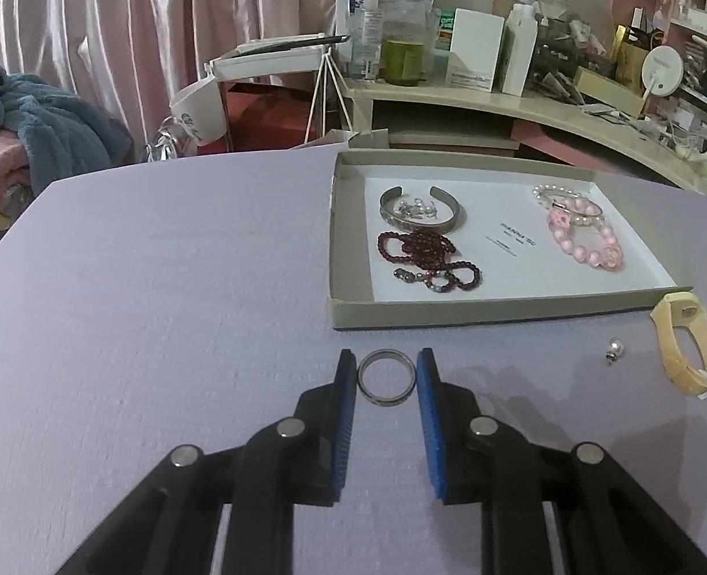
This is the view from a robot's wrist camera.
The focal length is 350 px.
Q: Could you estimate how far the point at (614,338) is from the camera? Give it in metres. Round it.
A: 0.19 meters
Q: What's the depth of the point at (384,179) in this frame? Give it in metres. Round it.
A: 0.33 meters
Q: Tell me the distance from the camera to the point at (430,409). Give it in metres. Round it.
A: 0.09 meters
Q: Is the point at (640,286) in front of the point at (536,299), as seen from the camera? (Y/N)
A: N
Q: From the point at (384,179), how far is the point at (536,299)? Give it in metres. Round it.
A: 0.19 meters
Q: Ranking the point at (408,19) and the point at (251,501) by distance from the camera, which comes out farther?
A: the point at (408,19)
